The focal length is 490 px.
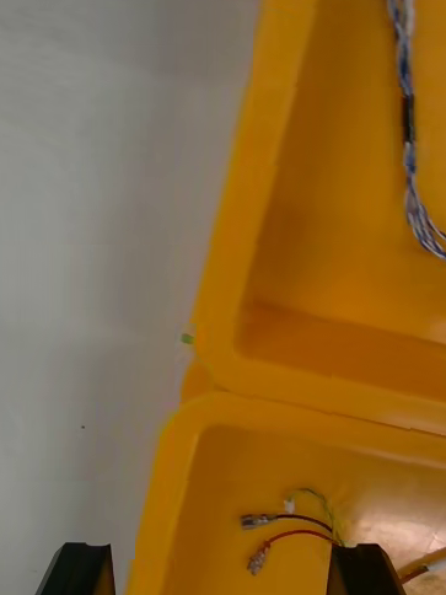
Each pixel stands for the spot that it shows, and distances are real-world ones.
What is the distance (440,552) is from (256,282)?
0.20 m

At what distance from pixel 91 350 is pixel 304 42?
173 millimetres

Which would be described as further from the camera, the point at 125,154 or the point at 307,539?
the point at 307,539

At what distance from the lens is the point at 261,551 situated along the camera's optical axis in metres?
0.29

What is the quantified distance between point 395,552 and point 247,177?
0.821 ft

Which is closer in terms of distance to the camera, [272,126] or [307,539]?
[272,126]

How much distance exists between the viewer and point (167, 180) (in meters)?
0.23

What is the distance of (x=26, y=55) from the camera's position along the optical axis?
0.720 ft

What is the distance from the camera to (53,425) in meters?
0.26

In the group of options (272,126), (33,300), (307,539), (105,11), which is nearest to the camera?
(272,126)

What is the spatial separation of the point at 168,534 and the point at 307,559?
0.12 m

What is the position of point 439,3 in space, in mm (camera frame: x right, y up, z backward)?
(90, 123, -207)

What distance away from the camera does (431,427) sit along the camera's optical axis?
0.630ft

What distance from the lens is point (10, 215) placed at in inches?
9.27

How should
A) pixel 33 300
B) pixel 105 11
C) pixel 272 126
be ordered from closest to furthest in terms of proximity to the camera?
pixel 272 126 < pixel 105 11 < pixel 33 300

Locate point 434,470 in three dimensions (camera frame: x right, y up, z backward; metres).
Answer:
(0.121, -0.099, -0.270)

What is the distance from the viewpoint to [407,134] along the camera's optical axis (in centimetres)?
21.7

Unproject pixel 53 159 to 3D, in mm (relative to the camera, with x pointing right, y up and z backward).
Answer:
(-79, 64, -229)

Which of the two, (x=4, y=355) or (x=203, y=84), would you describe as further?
(x=4, y=355)

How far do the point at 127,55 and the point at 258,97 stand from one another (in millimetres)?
91

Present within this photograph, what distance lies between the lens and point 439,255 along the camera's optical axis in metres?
0.23

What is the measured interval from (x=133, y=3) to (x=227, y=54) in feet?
0.15

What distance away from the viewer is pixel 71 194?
0.764ft
